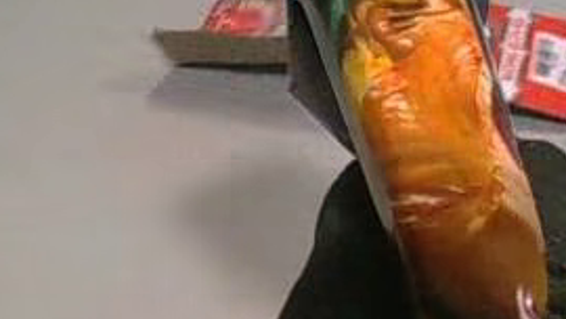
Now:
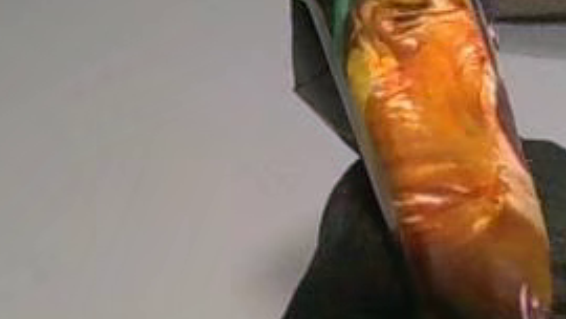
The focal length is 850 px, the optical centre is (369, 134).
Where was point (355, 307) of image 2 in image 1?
on the gripper
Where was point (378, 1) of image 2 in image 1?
moved
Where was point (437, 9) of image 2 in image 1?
moved
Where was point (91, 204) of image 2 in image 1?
out of view
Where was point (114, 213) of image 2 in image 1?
out of view
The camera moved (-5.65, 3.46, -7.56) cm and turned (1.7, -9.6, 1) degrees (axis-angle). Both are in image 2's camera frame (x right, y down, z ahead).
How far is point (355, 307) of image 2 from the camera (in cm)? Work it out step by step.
Match in image 1: it moves with the camera, so can't triangulate
Estimated depth ≈ 6.7 cm
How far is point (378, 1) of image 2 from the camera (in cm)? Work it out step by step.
Match in image 1: it moved, so can't triangulate
Estimated depth ≈ 7.5 cm
